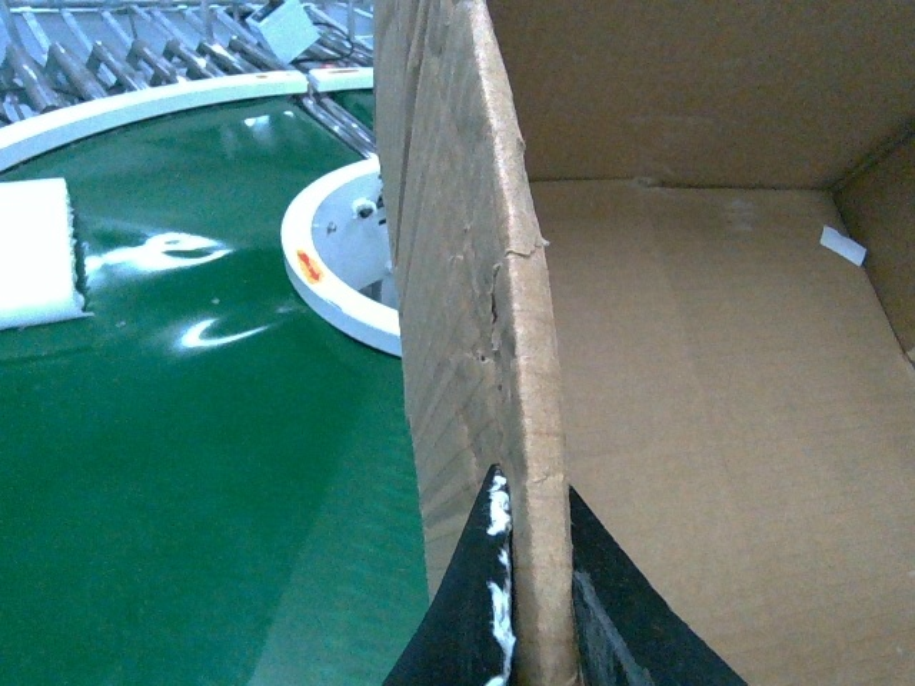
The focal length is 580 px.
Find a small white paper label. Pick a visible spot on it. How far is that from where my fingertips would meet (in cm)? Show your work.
Where the fingertips would meet: pixel (521, 487), depth ≈ 10.0 cm
Small white paper label: pixel (839, 243), depth ≈ 37.2 cm
Forward = object depth − fingertip depth = 37.2 − 10.0 = 27.2 cm
Right of the fingertips ≈ 23.0 cm
Down from the fingertips ≈ -9.6 cm
Straight-line distance = √(forward² + right² + down²) = √(27.2² + 23.0² + (-9.6)²) = 36.9 cm
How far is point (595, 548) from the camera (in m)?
0.074
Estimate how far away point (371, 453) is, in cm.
61.4
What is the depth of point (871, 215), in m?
0.364
